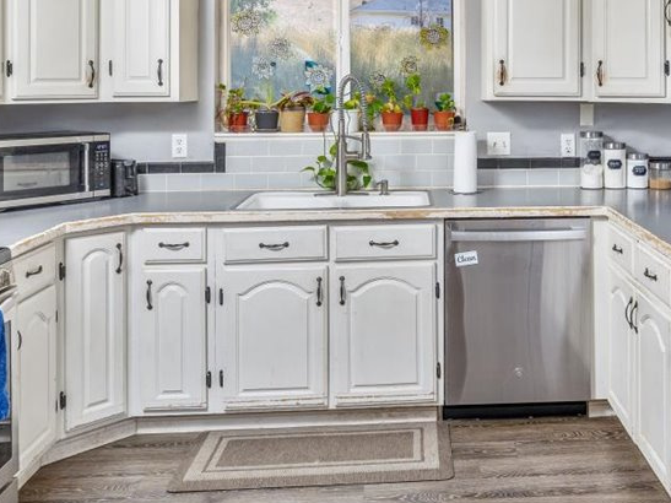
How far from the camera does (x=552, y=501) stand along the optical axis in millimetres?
2889

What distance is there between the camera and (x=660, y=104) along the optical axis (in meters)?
4.06

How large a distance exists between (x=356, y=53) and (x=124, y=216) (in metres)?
1.35

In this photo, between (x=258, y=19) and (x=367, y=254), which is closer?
(x=367, y=254)

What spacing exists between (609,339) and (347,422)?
111 centimetres

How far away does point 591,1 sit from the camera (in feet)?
12.4

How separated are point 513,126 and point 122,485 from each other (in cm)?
224

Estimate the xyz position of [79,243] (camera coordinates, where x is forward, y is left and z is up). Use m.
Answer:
(3.47, 0.90, 0.03)

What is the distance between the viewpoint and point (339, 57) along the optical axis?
4244 millimetres

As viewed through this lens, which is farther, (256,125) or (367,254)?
(256,125)

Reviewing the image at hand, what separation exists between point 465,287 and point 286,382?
790mm

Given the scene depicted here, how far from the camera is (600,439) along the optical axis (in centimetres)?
339

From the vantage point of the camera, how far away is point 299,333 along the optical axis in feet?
11.9

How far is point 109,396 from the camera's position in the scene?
3.63 m

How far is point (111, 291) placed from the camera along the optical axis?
358cm

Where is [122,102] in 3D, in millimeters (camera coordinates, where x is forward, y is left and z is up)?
(4006, 876, 627)

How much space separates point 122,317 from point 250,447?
693mm

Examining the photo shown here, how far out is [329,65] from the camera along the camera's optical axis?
4252 mm

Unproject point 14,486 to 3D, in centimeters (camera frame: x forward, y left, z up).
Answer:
(290, 93, -69)

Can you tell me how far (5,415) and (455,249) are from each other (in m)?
1.67
